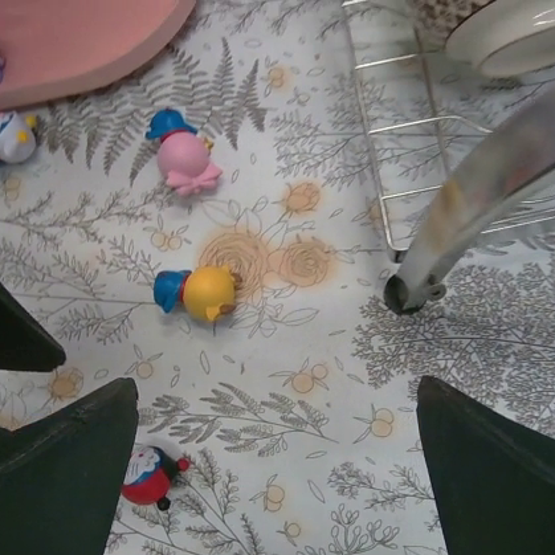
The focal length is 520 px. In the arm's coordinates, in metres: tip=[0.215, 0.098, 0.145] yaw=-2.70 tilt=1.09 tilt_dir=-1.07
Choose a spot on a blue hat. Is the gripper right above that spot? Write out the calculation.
Blue hat: at (167, 119)
Going straight down, the gripper lands at: (308, 411)
Error right in the picture ≈ -0.077 m
Error up in the picture ≈ 0.163 m
Picture right, in the arm's axes = (cos(yaw), sin(yaw)) = (cos(-2.70), sin(-2.70)) = (-0.904, -0.427)
Picture up, in the arm's axes = (-sin(yaw), cos(yaw)) = (0.427, -0.904)
Move = error right × picture right + error up × picture up = -0.077 × (-0.904, -0.427) + 0.163 × (0.427, -0.904) = (0.139, -0.114) m
Target = tip + move = (0.215, 0.098) + (0.139, -0.114) = (0.354, -0.016) m
Distance to move = √(0.139² + (-0.114)²) = 0.180 m
Lined up (within 0.02 m)? 0.180 ≥ 0.02, so no
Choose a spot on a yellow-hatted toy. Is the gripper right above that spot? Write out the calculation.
Yellow-hatted toy: at (205, 290)
Going straight down, the gripper lands at: (308, 411)
Error right in the picture ≈ -0.050 m
Error up in the picture ≈ 0.060 m
Picture right, in the arm's axes = (cos(yaw), sin(yaw)) = (cos(-2.70), sin(-2.70)) = (-0.904, -0.427)
Picture up, in the arm's axes = (-sin(yaw), cos(yaw)) = (0.427, -0.904)
Move = error right × picture right + error up × picture up = -0.050 × (-0.904, -0.427) + 0.060 × (0.427, -0.904) = (0.071, -0.033) m
Target = tip + move = (0.215, 0.098) + (0.071, -0.033) = (0.286, 0.065) m
Distance to move = √(0.071² + (-0.033)²) = 0.078 m
Lined up (within 0.02 m)? 0.078 ≥ 0.02, so no
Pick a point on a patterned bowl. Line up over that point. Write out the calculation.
Patterned bowl: at (509, 39)
Going straight down, the gripper lands at: (308, 411)
Error right in the picture ≈ 0.093 m
Error up in the picture ≈ 0.150 m
Picture right, in the arm's axes = (cos(yaw), sin(yaw)) = (cos(-2.70), sin(-2.70)) = (-0.904, -0.427)
Picture up, in the arm's axes = (-sin(yaw), cos(yaw)) = (0.427, -0.904)
Move = error right × picture right + error up × picture up = 0.093 × (-0.904, -0.427) + 0.150 × (0.427, -0.904) = (-0.020, -0.175) m
Target = tip + move = (0.215, 0.098) + (-0.020, -0.175) = (0.195, -0.077) m
Distance to move = √((-0.020)² + (-0.175)²) = 0.176 m
Already lined up (within 0.02 m)? 0.176 ≥ 0.02, so no
